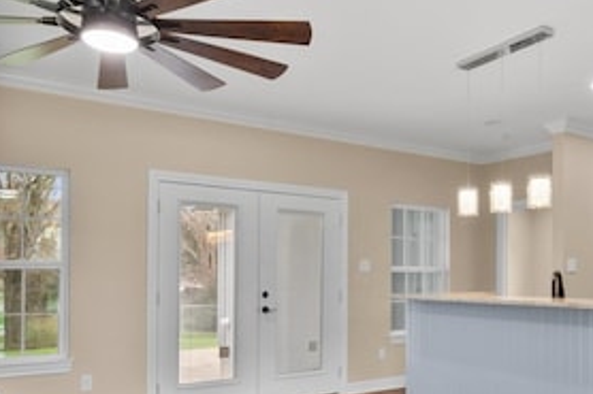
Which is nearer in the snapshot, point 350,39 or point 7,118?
point 350,39

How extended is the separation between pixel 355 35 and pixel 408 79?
2.95 ft

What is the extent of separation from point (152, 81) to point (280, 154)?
137cm

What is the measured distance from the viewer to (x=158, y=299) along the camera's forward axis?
4.94m

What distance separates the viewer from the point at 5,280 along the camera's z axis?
4.52 meters

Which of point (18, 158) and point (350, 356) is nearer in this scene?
point (18, 158)

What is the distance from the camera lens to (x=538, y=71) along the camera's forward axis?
13.8 ft

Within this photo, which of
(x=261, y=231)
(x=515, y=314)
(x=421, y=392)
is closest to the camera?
(x=515, y=314)

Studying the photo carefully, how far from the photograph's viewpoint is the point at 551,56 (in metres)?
3.92

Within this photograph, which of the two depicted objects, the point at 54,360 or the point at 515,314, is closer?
the point at 515,314

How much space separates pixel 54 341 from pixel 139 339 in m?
0.60

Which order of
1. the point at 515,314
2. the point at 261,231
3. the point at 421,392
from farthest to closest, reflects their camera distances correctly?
the point at 261,231 > the point at 421,392 > the point at 515,314

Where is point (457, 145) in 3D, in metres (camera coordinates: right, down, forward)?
(1.76, -0.54, 6.56)

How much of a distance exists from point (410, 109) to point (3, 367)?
12.1 feet

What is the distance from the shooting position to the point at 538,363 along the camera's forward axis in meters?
3.31

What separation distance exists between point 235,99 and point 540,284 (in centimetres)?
408

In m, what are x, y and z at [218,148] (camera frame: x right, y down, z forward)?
(-0.63, -0.39, 5.38)

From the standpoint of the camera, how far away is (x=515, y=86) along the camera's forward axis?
4558 millimetres

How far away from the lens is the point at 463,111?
5.30 metres

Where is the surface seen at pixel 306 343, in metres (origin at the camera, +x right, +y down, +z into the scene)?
(0.10, 1.38, 5.57)

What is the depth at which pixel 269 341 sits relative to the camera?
538 centimetres

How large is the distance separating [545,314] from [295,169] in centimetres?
294

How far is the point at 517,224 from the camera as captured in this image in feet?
23.4
